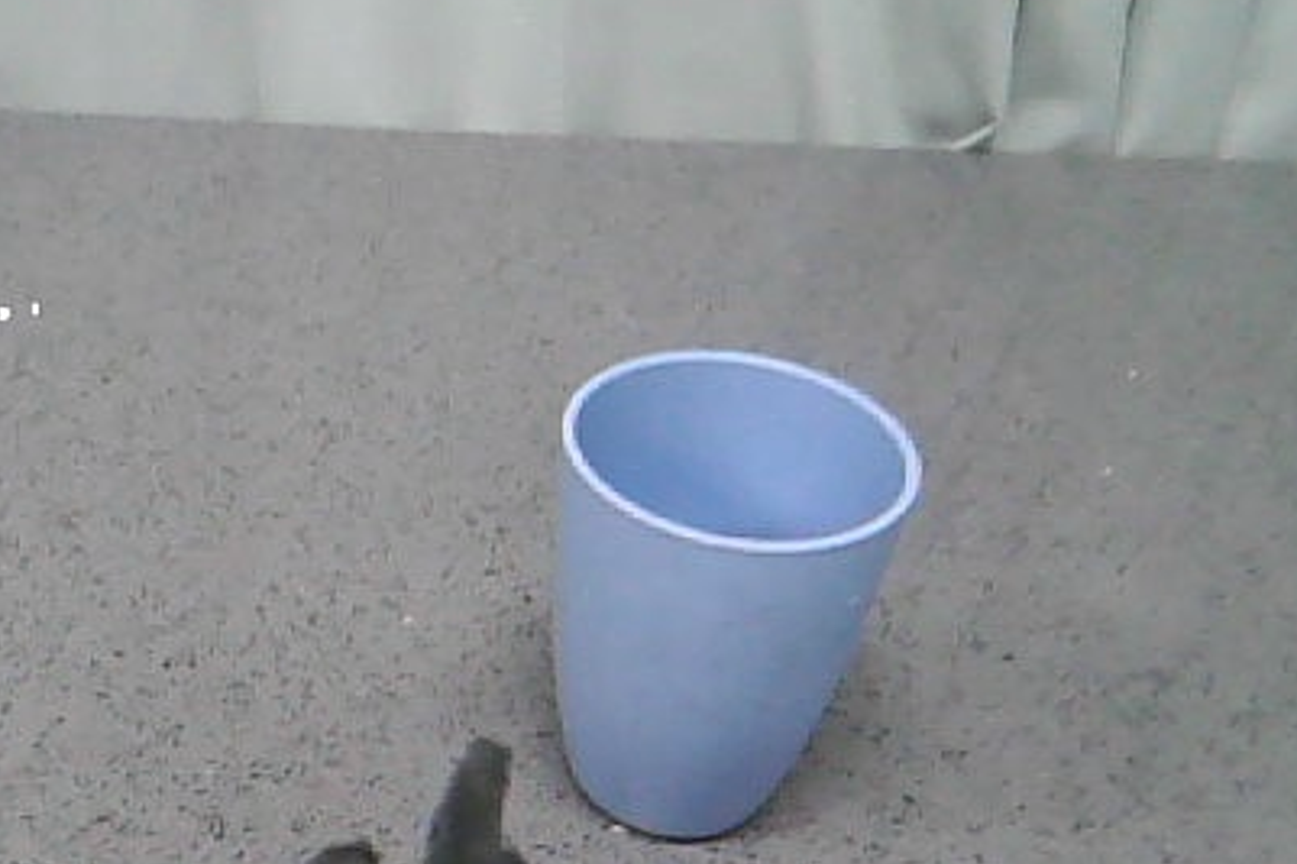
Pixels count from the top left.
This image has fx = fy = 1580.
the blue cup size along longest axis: 11.8cm
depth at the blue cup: 40.2cm
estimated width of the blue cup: 7.0cm
